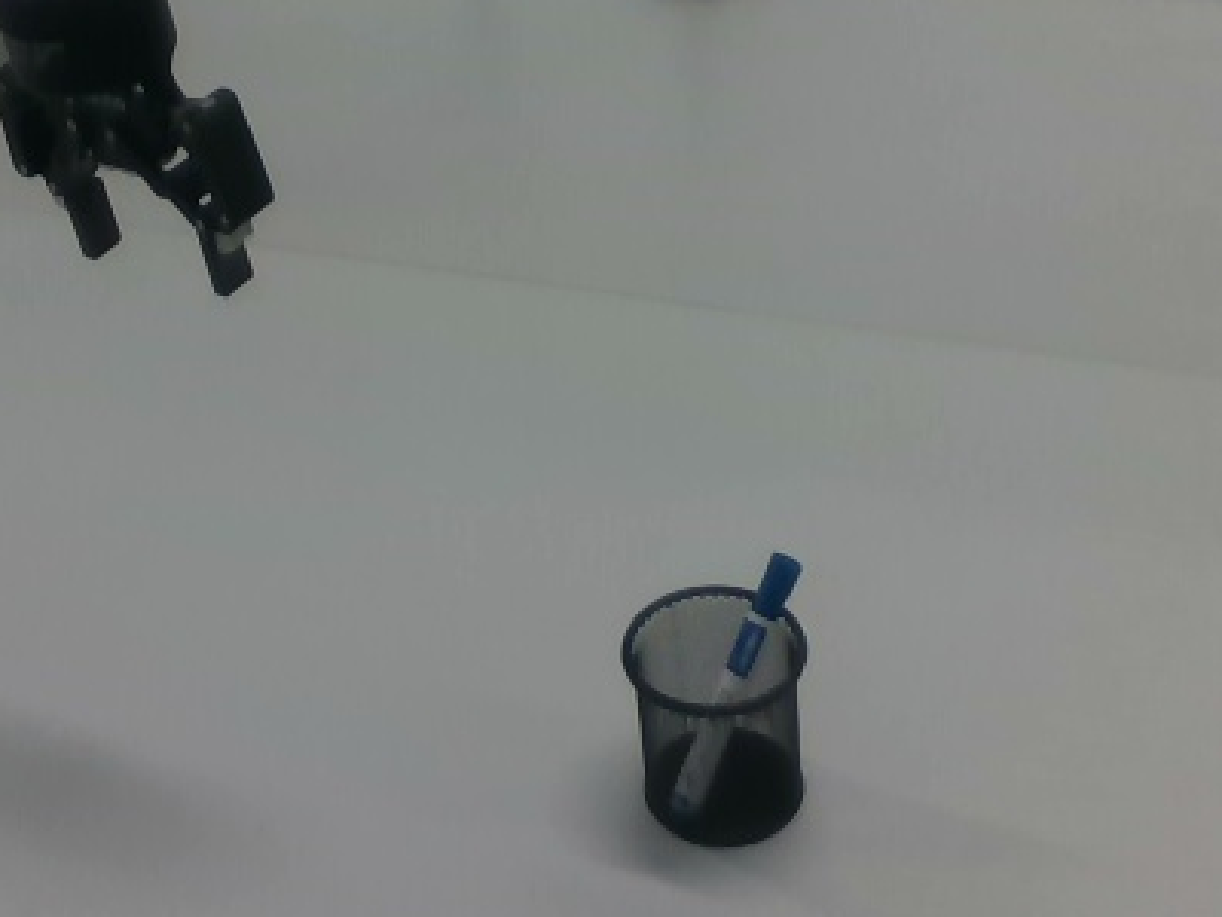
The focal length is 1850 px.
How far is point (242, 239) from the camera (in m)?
0.870
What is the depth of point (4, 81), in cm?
88.5
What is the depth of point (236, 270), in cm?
87.2
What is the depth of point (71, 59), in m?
0.808
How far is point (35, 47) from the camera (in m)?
0.810
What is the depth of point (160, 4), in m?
0.827
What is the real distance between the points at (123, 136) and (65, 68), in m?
0.046
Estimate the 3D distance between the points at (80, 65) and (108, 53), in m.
0.013
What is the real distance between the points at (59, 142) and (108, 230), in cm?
7.2
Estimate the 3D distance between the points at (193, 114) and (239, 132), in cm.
2.6
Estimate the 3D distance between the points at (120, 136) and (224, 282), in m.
0.085
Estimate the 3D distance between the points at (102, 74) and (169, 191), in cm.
6.3
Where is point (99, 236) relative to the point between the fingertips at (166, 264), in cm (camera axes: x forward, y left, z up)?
1.9, 3.7, 1.5
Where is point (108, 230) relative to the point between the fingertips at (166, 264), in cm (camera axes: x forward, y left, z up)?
2.3, 3.3, 1.8
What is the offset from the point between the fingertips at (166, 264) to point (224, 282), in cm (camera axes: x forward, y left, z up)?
-3.8, -3.3, -1.1
